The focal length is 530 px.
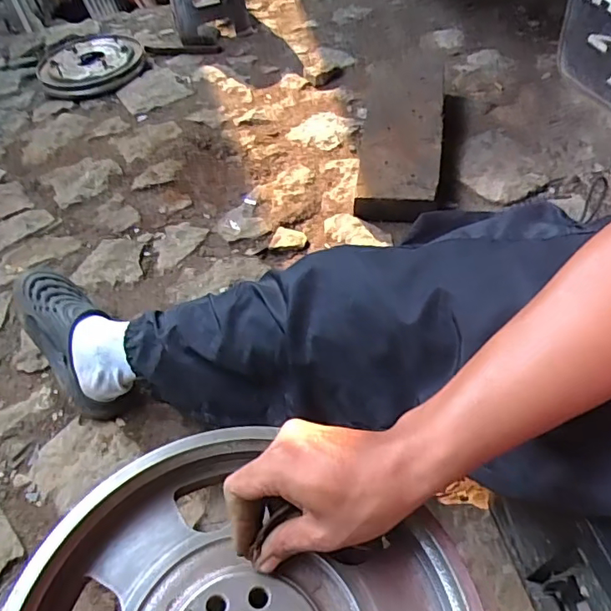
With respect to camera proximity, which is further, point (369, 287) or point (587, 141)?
point (587, 141)

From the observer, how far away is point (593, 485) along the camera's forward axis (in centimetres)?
37.6

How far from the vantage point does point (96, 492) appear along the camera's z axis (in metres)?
0.390

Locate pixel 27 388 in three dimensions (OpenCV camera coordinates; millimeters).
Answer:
(-440, 131, 836)

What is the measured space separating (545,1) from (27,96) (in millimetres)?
1420

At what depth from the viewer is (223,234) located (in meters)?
1.021

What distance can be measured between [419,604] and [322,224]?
0.750 m

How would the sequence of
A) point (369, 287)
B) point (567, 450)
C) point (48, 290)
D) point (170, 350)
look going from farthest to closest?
point (48, 290)
point (170, 350)
point (369, 287)
point (567, 450)

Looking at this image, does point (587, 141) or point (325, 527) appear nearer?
point (325, 527)

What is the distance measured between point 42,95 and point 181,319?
1.041 metres

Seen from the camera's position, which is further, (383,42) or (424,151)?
(383,42)

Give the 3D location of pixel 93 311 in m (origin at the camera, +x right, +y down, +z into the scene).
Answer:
(-0.314, 0.009, 0.781)

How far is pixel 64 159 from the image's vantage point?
1.235 m

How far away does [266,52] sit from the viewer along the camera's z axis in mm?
1478

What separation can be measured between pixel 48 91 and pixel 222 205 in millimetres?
659

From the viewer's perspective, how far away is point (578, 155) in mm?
1062

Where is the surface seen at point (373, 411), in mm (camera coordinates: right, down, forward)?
(69, 107, 533)

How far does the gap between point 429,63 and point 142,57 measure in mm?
790

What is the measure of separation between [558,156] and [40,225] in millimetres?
1062

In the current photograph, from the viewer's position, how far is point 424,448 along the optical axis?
0.334 metres

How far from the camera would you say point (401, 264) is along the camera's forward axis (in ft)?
1.601

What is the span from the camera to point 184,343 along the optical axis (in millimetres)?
653

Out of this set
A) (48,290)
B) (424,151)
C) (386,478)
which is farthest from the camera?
(424,151)
